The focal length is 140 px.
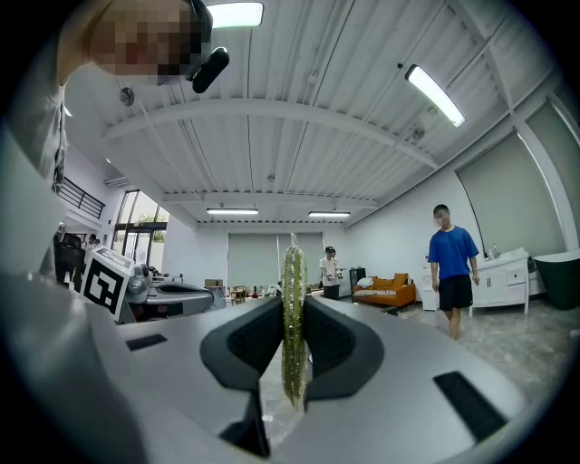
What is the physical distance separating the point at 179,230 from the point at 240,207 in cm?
293.3

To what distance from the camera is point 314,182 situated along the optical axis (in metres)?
2.746

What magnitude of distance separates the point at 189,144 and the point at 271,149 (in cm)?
123.7

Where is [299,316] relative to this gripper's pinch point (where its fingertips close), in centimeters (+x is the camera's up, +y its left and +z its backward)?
(-0.6, -1.1, 2.1)

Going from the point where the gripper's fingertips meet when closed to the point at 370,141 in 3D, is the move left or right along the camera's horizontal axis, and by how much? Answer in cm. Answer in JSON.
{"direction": "right", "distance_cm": 117.6}

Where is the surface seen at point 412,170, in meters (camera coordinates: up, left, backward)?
(1.309, -2.575, -2.279)

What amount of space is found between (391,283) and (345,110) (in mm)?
3854

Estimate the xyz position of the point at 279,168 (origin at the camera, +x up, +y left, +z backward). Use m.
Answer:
(1.106, 0.253, -2.272)

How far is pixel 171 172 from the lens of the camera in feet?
6.421

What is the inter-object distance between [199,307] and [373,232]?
4666mm

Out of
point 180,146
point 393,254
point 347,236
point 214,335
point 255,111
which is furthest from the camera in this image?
point 347,236

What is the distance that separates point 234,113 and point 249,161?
37.86 inches

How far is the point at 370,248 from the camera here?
162.53 inches

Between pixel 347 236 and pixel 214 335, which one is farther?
pixel 347 236

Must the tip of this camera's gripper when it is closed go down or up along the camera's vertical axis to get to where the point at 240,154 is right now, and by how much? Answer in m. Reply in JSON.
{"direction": "up", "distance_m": 1.249}

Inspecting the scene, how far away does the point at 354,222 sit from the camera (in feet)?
15.292

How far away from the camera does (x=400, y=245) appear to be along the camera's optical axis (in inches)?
120.25

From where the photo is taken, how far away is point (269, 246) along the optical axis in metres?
4.902

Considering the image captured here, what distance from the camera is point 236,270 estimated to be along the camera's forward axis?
175.31 inches

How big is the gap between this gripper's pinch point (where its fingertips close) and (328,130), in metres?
2.107

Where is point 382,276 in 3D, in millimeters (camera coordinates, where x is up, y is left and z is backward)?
(-1369, -2651, -3569)

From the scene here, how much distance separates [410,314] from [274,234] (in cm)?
460.5

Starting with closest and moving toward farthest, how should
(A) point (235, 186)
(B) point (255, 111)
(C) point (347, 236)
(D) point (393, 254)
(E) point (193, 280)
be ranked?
1. (B) point (255, 111)
2. (A) point (235, 186)
3. (D) point (393, 254)
4. (E) point (193, 280)
5. (C) point (347, 236)

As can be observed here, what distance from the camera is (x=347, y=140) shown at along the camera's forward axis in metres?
1.730

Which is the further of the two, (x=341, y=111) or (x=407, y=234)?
(x=407, y=234)

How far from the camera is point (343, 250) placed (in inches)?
204.24

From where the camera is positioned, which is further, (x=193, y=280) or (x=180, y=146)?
(x=193, y=280)
